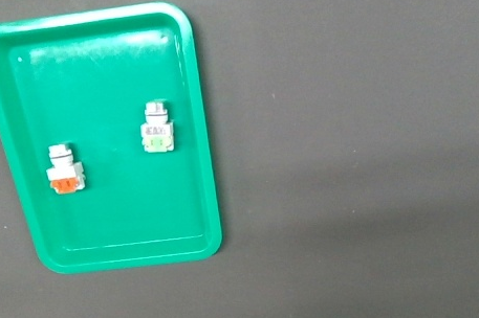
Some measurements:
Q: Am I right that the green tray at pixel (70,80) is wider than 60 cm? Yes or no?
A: no
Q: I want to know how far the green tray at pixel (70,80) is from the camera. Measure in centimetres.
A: 51.8 cm
